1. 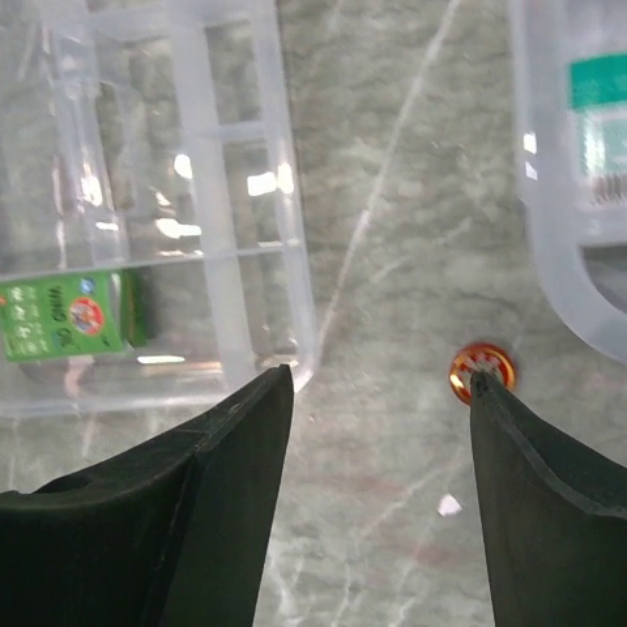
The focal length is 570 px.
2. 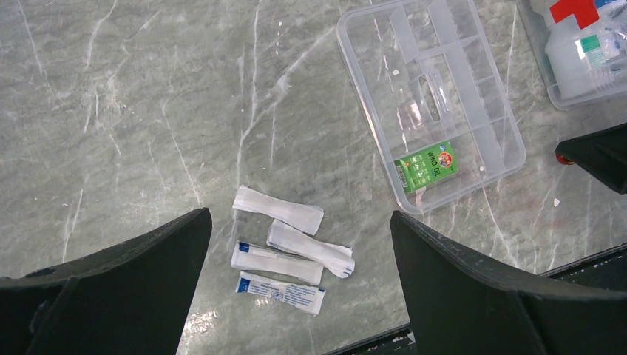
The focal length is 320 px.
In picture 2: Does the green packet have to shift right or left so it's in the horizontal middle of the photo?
left

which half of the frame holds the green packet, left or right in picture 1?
left

